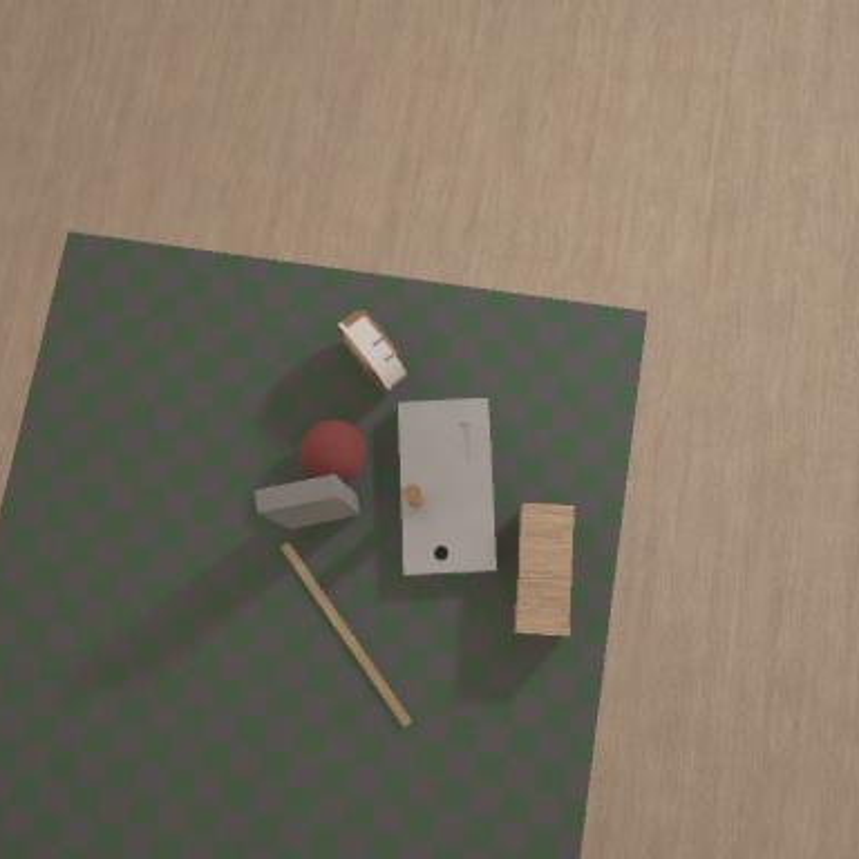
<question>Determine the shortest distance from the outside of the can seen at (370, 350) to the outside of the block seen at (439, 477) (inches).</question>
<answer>Around 0.6 inches</answer>
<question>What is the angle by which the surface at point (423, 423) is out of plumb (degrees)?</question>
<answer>Around 90°</answer>
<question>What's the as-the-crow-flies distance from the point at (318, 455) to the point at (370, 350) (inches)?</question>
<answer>Around 4.6 inches</answer>
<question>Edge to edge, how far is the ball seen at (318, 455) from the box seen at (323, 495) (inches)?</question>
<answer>Around 0.4 inches</answer>
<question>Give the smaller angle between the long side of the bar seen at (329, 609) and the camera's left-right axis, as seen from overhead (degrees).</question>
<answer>Around 55°</answer>
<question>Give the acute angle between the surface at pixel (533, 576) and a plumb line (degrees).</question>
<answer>Around 90°</answer>
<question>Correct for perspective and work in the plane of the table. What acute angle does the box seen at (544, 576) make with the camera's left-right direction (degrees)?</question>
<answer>Around 86°</answer>
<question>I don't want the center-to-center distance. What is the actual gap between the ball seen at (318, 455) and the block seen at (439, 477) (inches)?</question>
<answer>Around 1.3 inches</answer>
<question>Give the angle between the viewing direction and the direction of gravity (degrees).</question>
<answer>Around 12°</answer>
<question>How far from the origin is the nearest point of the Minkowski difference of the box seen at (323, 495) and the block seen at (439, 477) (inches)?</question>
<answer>Around 1.8 inches</answer>
